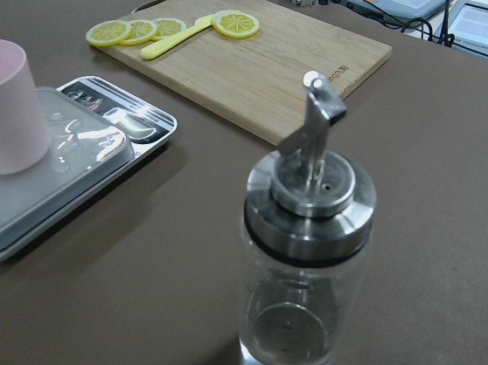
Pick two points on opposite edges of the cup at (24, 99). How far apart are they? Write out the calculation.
Actual size ≈ 9.2 cm
Edges: (24, 51), (24, 169)
Size in pixels = 169 - 51 = 118 px
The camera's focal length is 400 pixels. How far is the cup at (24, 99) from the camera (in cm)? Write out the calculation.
Depth = focal length × actual size / size in pixels = 400 × 9.2 / 118 = 31.2 cm
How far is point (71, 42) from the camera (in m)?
0.535
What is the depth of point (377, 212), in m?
0.357
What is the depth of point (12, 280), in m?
0.298
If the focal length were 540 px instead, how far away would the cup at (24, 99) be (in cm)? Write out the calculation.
Depth = focal length × actual size / size in pixels = 540 × 9.2 / 118 = 42.1 cm
